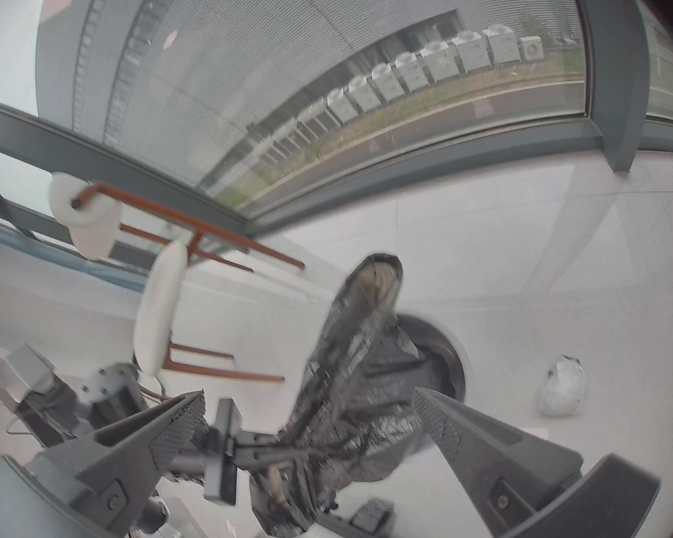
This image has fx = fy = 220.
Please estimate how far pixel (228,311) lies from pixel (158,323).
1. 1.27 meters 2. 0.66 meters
2
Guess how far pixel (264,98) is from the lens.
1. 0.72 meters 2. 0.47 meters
2
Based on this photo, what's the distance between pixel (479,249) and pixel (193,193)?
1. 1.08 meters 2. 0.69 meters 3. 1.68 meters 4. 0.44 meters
1
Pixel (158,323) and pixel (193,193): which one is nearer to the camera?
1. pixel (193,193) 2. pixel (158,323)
2
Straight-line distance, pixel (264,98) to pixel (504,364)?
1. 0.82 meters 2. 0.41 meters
1
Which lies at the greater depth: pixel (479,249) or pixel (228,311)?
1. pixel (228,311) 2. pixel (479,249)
1
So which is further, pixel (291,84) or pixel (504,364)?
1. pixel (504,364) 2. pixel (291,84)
2
